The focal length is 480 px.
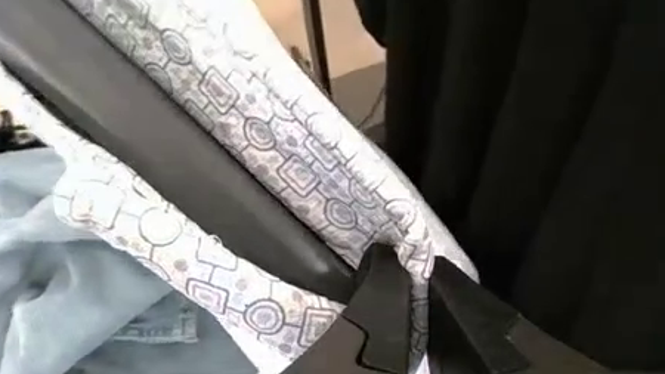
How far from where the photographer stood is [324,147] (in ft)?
0.337

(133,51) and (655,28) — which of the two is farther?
(655,28)

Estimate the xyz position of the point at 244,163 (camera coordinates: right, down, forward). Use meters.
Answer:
(-0.020, -0.005, 0.112)

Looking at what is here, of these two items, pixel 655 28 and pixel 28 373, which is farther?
pixel 28 373

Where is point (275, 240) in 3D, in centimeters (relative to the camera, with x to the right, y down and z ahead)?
(-1.3, 1.2, 10.9)

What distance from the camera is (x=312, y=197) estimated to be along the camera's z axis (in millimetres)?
110

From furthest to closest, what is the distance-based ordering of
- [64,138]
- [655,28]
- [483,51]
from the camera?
[483,51], [655,28], [64,138]

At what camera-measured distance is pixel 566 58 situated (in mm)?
305

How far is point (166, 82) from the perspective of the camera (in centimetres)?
10.9

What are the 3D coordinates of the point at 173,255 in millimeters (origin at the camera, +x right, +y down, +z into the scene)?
(-34, 15, 105)

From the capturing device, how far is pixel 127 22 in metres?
0.105

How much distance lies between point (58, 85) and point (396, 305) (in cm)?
8.1

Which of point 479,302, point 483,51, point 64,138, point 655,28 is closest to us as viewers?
point 479,302

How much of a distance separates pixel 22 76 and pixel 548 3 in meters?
0.295

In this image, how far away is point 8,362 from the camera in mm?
403

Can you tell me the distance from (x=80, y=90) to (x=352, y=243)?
0.066 metres

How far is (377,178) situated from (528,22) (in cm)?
27.4

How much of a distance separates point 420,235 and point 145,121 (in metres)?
0.063

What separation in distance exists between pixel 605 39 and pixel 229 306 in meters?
0.275

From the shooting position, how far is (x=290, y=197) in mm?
112

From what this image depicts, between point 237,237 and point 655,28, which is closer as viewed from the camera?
point 237,237

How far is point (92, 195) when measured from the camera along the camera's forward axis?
0.104 meters

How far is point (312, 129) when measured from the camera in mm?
102
